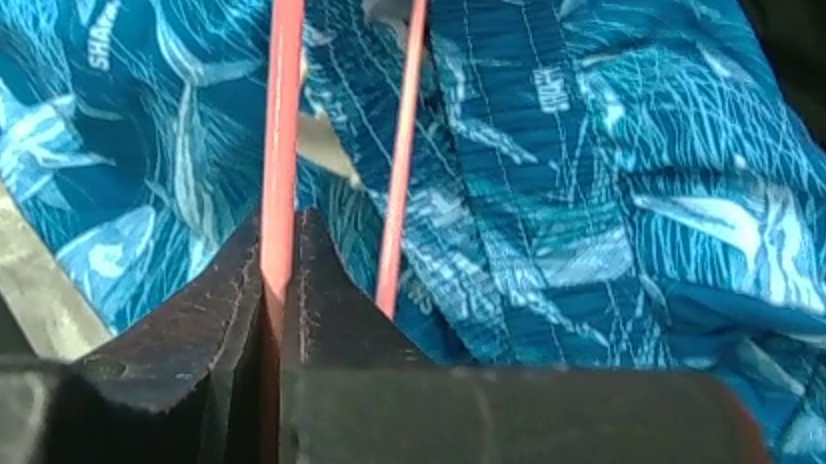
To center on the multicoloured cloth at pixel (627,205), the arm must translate right.
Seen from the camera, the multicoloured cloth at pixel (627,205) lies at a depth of 213 mm.
